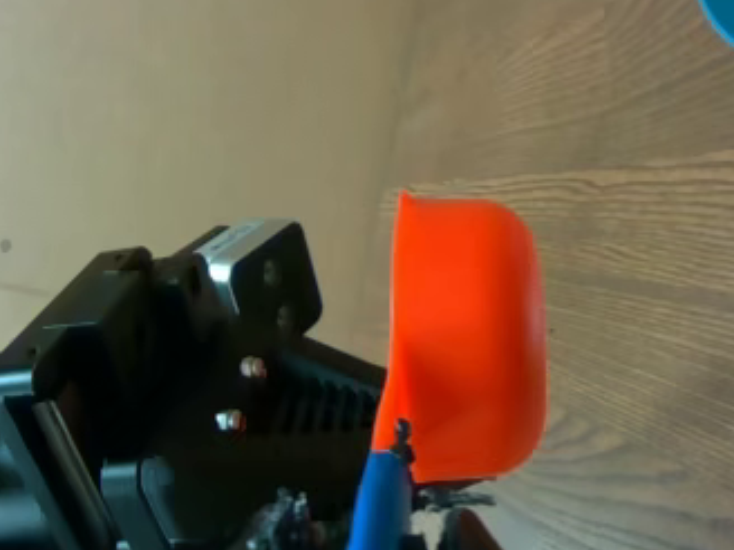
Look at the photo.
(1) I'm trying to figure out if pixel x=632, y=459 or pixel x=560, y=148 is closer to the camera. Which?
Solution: pixel x=632, y=459
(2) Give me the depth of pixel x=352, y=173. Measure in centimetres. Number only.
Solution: 95.5
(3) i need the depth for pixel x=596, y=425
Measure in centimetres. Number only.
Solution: 43.3
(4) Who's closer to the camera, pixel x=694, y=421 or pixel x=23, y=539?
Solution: pixel x=23, y=539
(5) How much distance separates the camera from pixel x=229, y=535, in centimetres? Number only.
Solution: 16.0
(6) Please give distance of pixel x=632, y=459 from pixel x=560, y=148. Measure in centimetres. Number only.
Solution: 24.1
